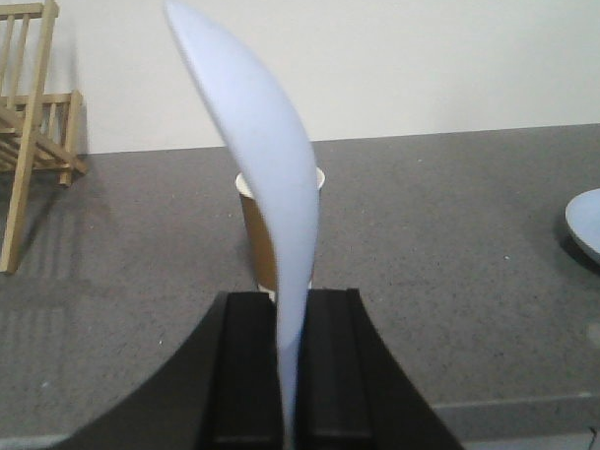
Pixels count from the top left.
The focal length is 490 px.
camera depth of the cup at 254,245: 0.49 metres
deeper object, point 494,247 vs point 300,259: Point 494,247
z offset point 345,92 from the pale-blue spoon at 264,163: 0.77 metres
